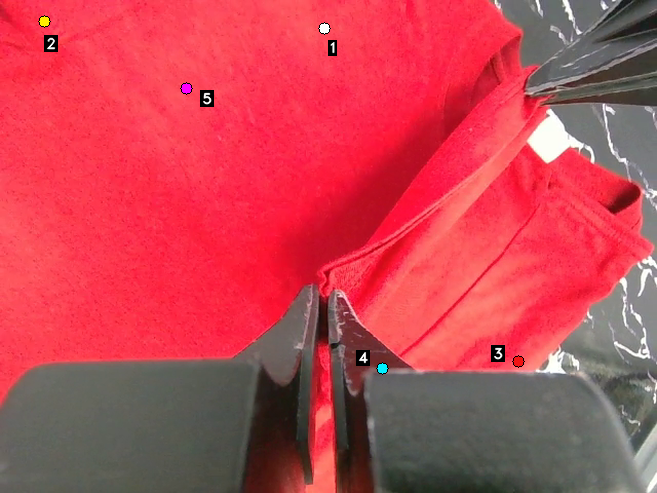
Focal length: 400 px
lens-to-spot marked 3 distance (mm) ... 267
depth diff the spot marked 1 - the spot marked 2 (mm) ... 50
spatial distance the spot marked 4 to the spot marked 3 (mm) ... 226
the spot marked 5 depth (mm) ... 213
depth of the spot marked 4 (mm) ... 80
